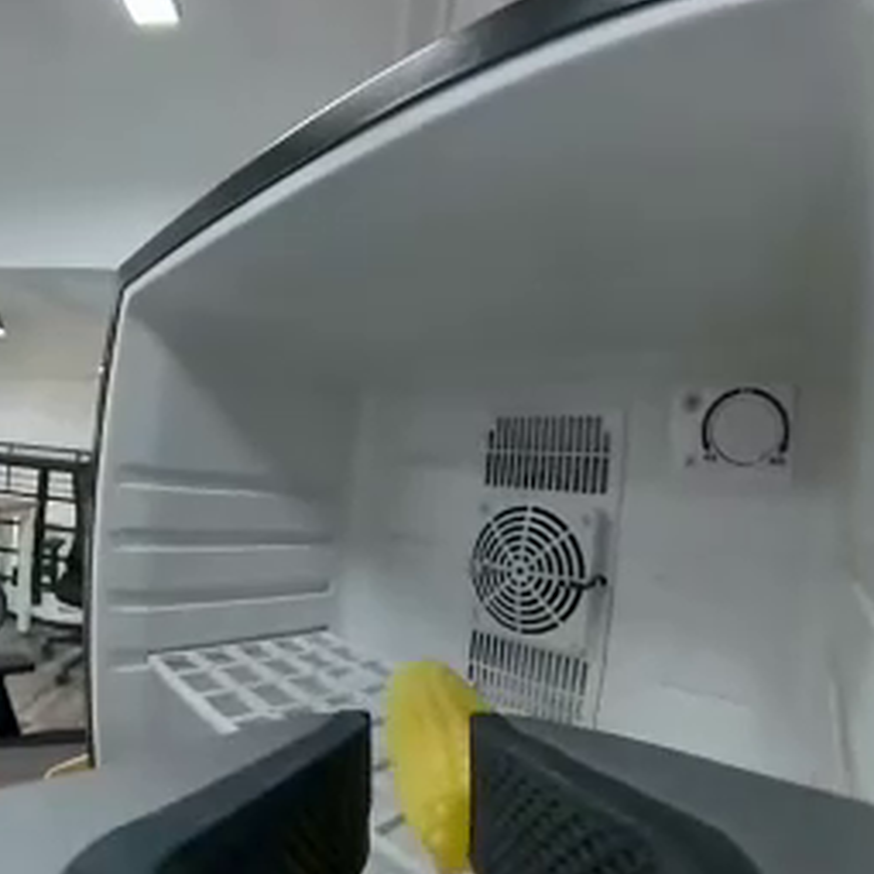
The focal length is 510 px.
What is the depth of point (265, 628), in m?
0.378
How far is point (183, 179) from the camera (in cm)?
277.3
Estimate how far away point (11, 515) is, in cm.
238.8
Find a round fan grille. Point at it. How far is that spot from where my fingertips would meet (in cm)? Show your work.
Where the fingertips would meet: pixel (386, 699), depth ≈ 10.7 cm
Round fan grille: pixel (532, 574), depth ≈ 30.5 cm
Ahead = object depth - fingertip depth = 30.5 - 10.7 = 19.8 cm
Right of the fingertips ≈ 7.6 cm
Down from the fingertips ≈ 1.8 cm
Total distance = sqrt(ahead^2 + right^2 + down^2) = sqrt(19.8^2 + 7.6^2 + 1.8^2) = 21.3 cm
